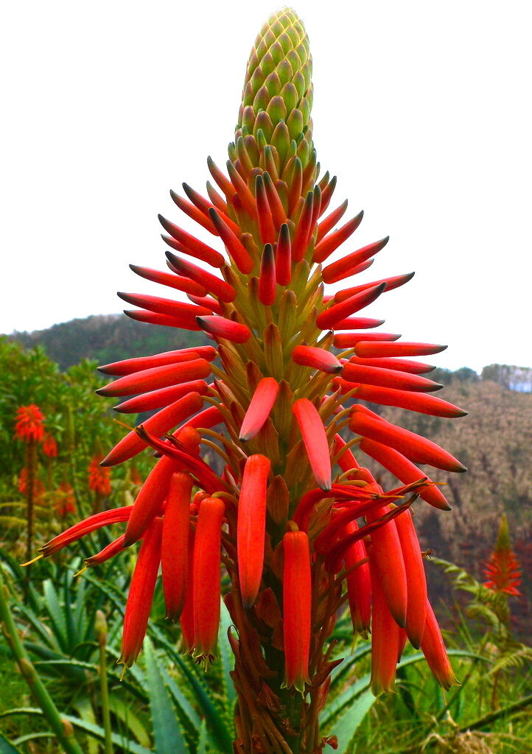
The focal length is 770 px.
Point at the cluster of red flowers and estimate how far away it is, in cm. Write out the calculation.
Location: (274, 417)
Edge pixels: (274, 16), (301, 749)
Span in the image = sqrt((301 - 274)**2 + (749 - 16)**2) = 733 px
Actual span ~ 18.2 cm
Distance = focal length * actual span / span in the image = 770 * 18.2 / 733 = 19.1 cm
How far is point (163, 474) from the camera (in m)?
0.180
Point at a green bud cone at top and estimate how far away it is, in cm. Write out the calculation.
Location: (278, 99)
Edge pixels: (278, 176), (285, 8)
Span in the image = sqrt((285 - 278)**2 + (176 - 8)**2) = 168 px
Actual span ~ 4.7 cm
Distance = focal length * actual span / span in the image = 770 * 4.7 / 168 = 21.5 cm
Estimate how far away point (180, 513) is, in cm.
17.6
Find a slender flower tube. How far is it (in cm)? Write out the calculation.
Location: (296, 608)
Edge pixels: (296, 531), (298, 690)
Span in the image = sqrt((298 - 296)**2 + (690 - 531)**2) = 159 px
Actual span ~ 3.4 cm
Distance = focal length * actual span / span in the image = 770 * 3.4 / 159 = 16.5 cm
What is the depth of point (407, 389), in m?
0.191
